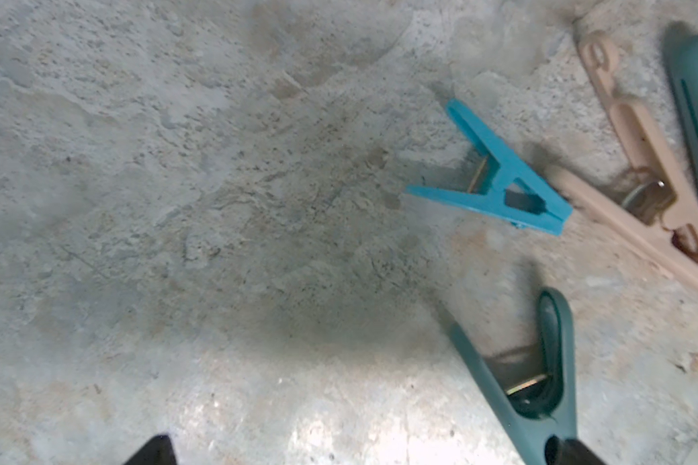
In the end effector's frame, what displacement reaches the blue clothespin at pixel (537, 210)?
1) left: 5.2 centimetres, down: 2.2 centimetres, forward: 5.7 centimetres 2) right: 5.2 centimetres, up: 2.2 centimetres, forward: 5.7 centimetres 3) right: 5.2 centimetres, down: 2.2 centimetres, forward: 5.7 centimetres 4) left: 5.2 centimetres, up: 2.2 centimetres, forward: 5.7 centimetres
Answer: 2
